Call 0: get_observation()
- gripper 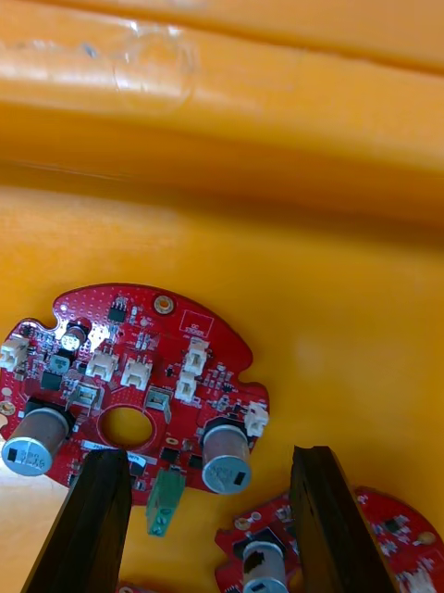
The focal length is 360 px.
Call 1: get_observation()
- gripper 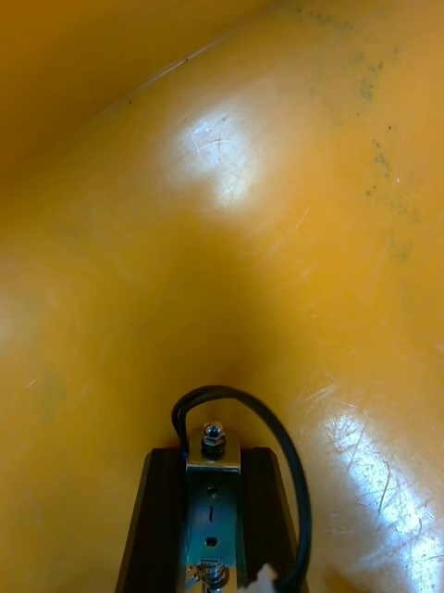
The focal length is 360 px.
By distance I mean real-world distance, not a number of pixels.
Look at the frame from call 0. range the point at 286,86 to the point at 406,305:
10.4 centimeters
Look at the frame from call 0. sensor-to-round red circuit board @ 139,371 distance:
11.7 centimeters
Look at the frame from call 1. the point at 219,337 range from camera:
9.7 centimeters
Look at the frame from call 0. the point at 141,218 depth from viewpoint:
12.2 centimeters
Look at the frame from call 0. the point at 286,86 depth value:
5.7 centimeters
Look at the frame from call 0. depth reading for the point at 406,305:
13.3 centimeters
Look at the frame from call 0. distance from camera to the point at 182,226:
12.3 centimeters
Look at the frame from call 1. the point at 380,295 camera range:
9.7 centimeters
